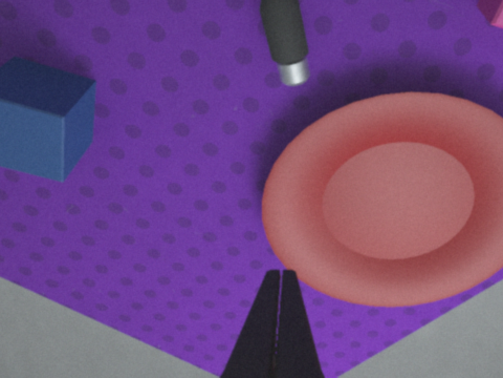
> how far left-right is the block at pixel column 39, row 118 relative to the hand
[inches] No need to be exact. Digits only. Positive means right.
-5
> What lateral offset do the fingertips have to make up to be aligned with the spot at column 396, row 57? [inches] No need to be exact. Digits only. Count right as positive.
2
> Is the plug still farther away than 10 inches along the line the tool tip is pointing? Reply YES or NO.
NO.
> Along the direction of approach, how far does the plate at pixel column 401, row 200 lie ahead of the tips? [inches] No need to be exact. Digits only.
5
